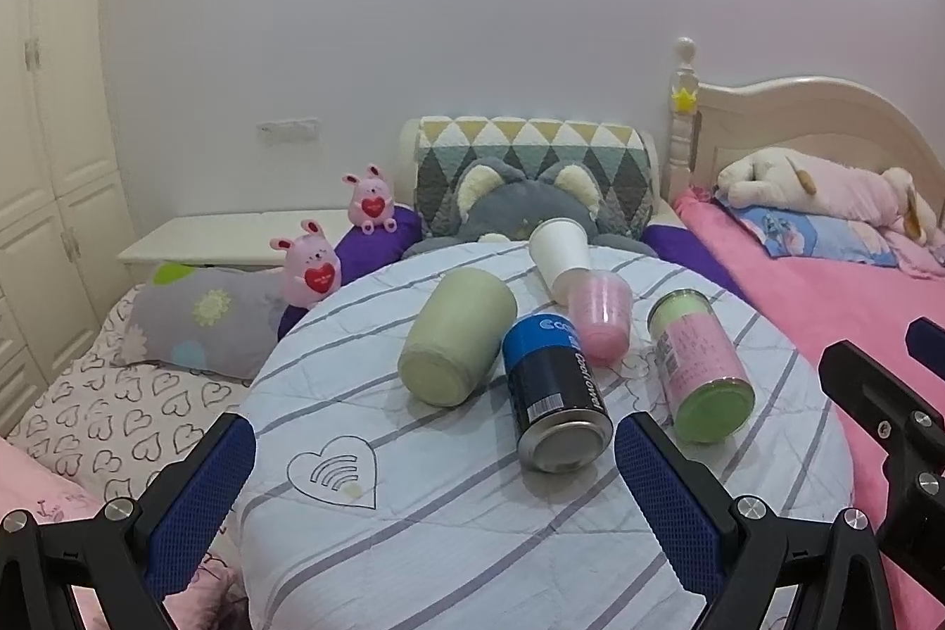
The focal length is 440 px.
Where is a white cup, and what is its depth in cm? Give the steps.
Position in the image: (556, 245)
Edge pixels: (539, 271), (589, 246)
Span in pixels = sqrt((589 - 539)^2 + (271 - 246)^2) = 56 px
Real span: about 6.3 cm
Depth = focal length * real span / span in pixels = 440 * 6.3 / 56 = 49.5 cm
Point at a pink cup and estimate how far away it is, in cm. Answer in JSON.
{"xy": [600, 302], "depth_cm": 36.1}
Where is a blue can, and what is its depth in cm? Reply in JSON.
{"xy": [565, 426], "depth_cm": 24.7}
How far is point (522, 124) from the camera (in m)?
1.17
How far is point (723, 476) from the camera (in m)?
0.24
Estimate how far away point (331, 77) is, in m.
1.25
